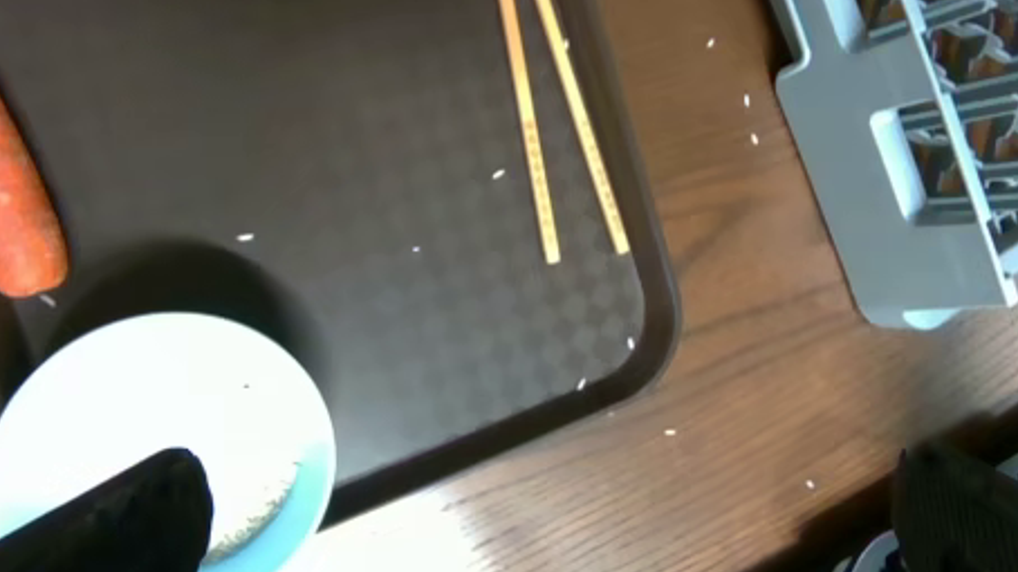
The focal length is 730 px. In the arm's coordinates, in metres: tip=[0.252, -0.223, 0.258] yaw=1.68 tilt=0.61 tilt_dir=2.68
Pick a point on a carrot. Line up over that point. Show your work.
Carrot: at (1, 198)
Going straight down, the gripper lands at: (353, 319)
Error right in the picture ~ -0.134 m
Error up in the picture ~ 0.051 m
Picture right, in the arm's axes = (cos(yaw), sin(yaw)) = (cos(1.68), sin(1.68)) = (-0.109, 0.994)
Picture up, in the arm's axes = (-sin(yaw), cos(yaw)) = (-0.994, -0.109)
Move = error right * picture right + error up * picture up = -0.134 * (-0.109, 0.994) + 0.051 * (-0.994, -0.109) = (-0.036, -0.139) m
Target = tip + move = (0.252, -0.223) + (-0.036, -0.139) = (0.216, -0.362) m
Distance to move = sqrt((-0.036)**2 + (-0.139)**2) = 0.144 m
Already lined up (within 0.02 m)? 0.144 >= 0.02, so no
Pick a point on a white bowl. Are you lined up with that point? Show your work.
White bowl: at (171, 380)
Going straight down, the gripper lands at: (353, 319)
Error right in the picture ~ -0.075 m
Error up in the picture ~ -0.023 m
Picture right, in the arm's axes = (cos(yaw), sin(yaw)) = (cos(1.68), sin(1.68)) = (-0.109, 0.994)
Picture up, in the arm's axes = (-sin(yaw), cos(yaw)) = (-0.994, -0.109)
Move = error right * picture right + error up * picture up = -0.075 * (-0.109, 0.994) + (-0.023) * (-0.994, -0.109) = (0.031, -0.072) m
Target = tip + move = (0.252, -0.223) + (0.031, -0.072) = (0.283, -0.295) m
Distance to move = sqrt(0.031**2 + (-0.072)**2) = 0.078 m
Lined up (within 0.02 m)? 0.078 >= 0.02, so no
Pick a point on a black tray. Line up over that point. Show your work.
Black tray: at (236, 34)
Going straight down, the gripper lands at: (353, 319)
Error right in the picture ~ -0.053 m
Error up in the picture ~ 0.129 m
Picture right, in the arm's axes = (cos(yaw), sin(yaw)) = (cos(1.68), sin(1.68)) = (-0.109, 0.994)
Picture up, in the arm's axes = (-sin(yaw), cos(yaw)) = (-0.994, -0.109)
Move = error right * picture right + error up * picture up = -0.053 * (-0.109, 0.994) + 0.129 * (-0.994, -0.109) = (-0.122, -0.067) m
Target = tip + move = (0.252, -0.223) + (-0.122, -0.067) = (0.130, -0.290) m
Distance to move = sqrt((-0.122)**2 + (-0.067)**2) = 0.139 m
Already lined up (within 0.02 m)? 0.139 >= 0.02, so no
